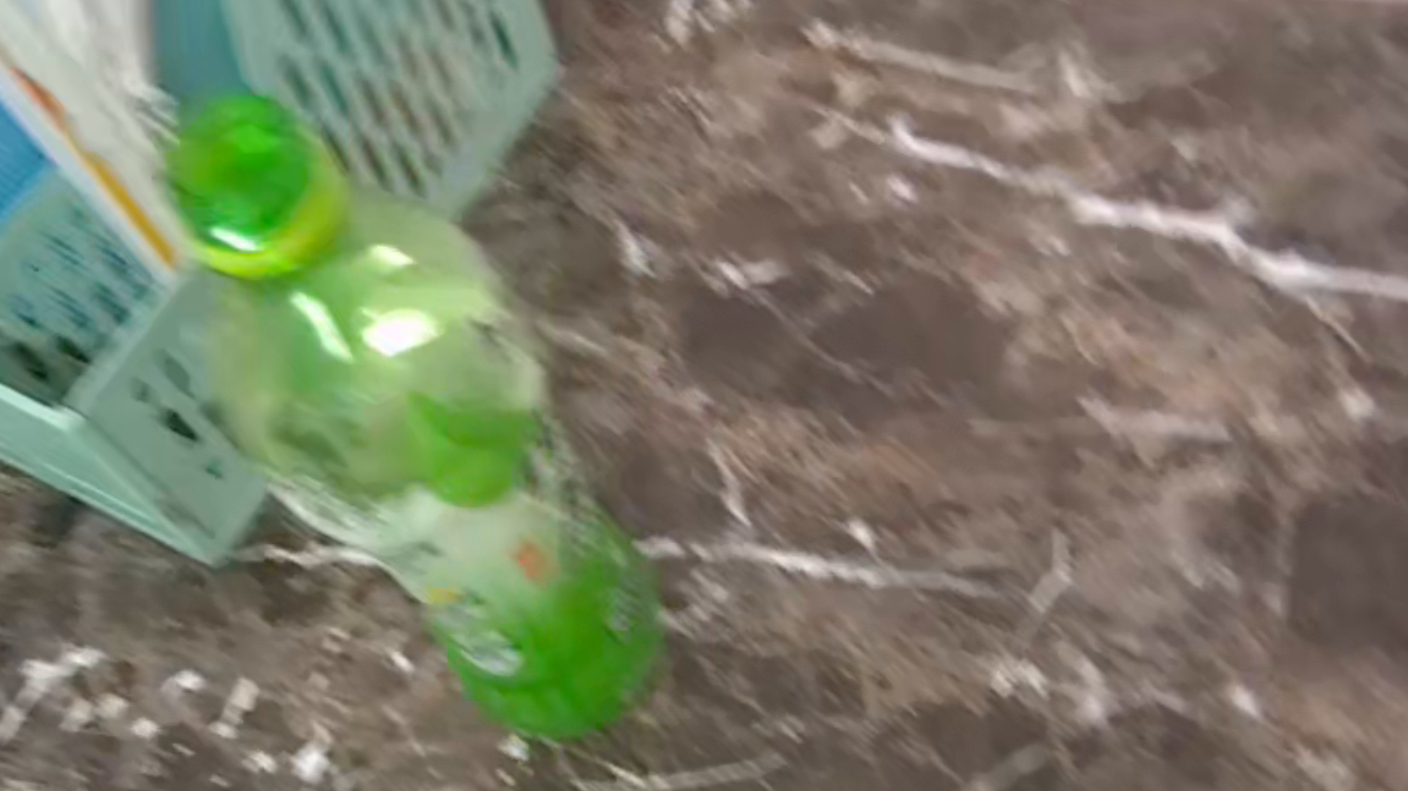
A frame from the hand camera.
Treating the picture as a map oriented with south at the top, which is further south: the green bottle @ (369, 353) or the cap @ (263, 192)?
The cap.

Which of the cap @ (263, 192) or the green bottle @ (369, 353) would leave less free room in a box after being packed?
The green bottle.

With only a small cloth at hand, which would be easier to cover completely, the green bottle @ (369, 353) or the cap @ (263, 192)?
The cap.

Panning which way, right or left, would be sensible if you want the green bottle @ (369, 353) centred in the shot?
Left.

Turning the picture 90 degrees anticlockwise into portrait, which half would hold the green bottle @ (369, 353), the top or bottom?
Bottom.

